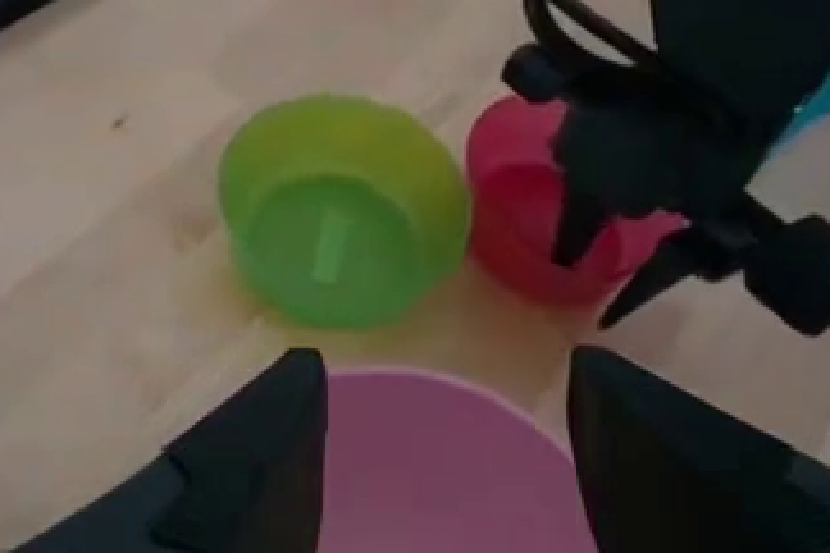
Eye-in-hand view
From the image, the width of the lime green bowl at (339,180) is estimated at 12.3cm.
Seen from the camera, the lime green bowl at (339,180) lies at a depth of 44.3cm.
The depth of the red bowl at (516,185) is 46.1cm.
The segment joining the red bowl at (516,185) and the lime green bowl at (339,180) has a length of 9.9cm.
